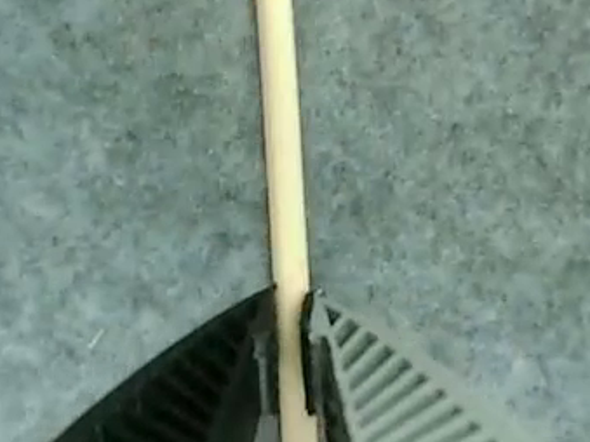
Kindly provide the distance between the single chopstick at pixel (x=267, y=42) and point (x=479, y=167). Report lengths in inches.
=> approx 1.5 inches
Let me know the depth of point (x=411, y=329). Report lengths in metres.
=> It's about 0.120 metres away.
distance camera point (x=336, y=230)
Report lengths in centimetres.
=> Estimated at 11.8 centimetres.
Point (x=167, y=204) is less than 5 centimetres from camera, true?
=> No.
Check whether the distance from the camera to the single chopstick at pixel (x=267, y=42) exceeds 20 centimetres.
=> No.
